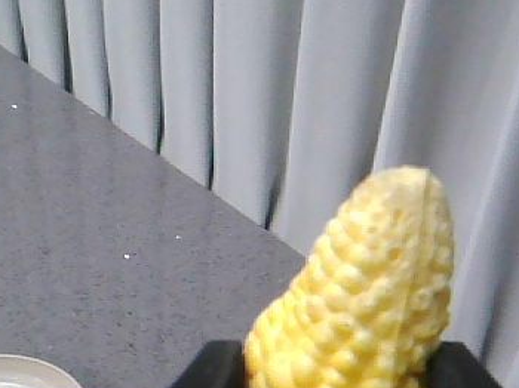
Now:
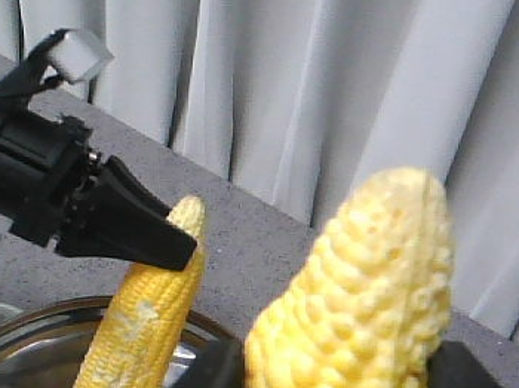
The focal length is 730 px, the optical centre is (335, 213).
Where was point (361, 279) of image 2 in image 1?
moved
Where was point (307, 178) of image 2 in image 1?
[477, 323]
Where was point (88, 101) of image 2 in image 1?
[263, 225]
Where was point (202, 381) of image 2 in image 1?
on the gripper
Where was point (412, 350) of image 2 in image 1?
moved
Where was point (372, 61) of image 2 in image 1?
out of view
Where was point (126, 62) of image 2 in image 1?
[302, 191]
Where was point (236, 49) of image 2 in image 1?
hidden
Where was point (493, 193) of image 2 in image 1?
out of view
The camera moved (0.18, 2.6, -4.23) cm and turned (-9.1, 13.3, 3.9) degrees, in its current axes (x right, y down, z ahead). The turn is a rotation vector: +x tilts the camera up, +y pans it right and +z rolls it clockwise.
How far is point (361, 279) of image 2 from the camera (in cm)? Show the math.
Match in image 1: it moved, so can't triangulate
Depth ≈ 10.5 cm
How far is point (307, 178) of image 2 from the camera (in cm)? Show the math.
Match in image 1: (477, 323)
Lens distortion: small
Corrected for the turn = (477, 323) rotated by (9.1, -13.3, -3.9) degrees = (308, 201)
Parallax in y = 201 - 178 = 23 px
Pixels from centre = 201 - 213 = -12 px
Depth = (focal length * move down - pixels from centre * move ahead) / parallax = (730 * 2.6 - (-12) * (-4.23)) / 23 = (1898 - 50.76) / 23 = 1847.24 / 23 = 80.3 cm
